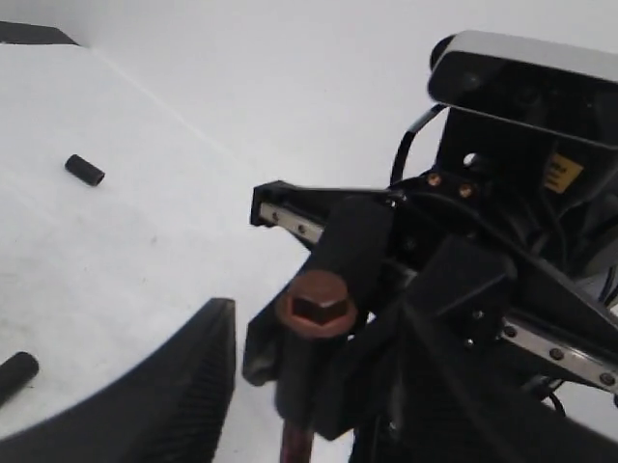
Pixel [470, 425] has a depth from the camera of 74 mm.
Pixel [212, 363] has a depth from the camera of 101 mm.
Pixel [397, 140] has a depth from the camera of 659 mm.
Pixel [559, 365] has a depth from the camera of 143 mm.
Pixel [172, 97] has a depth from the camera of 736 mm.
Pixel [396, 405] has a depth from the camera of 123 mm.
